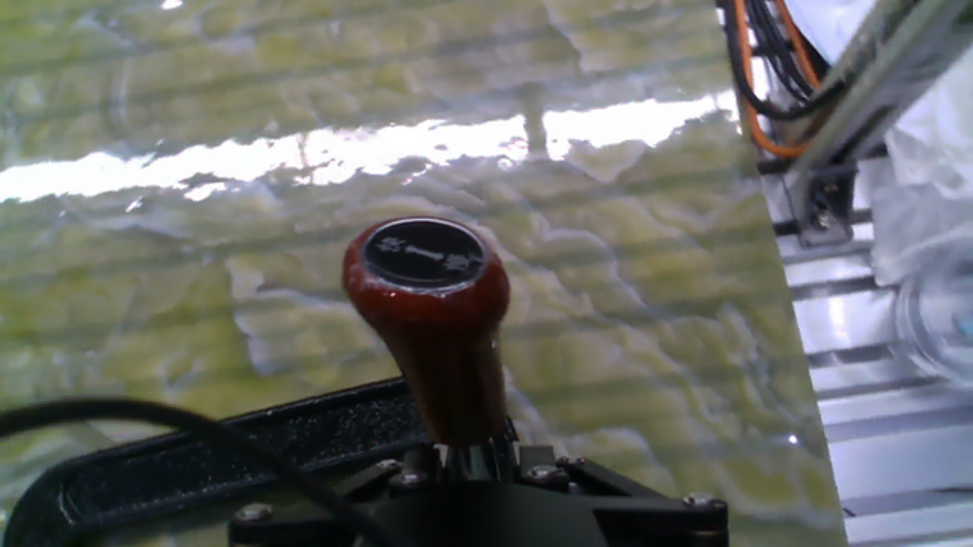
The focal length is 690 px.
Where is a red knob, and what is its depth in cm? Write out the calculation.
Pixel: (423, 275)
Edge pixels: (392, 355), (509, 286)
Size in pixels = sqrt((509 - 392)**2 + (355 - 286)**2) = 136 px
Real size ~ 3.7 cm
Distance = focal length * real size / size in pixels = 690 * 3.7 / 136 = 18.8 cm
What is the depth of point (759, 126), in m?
0.425
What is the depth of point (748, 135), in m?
0.428
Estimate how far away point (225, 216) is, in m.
0.444
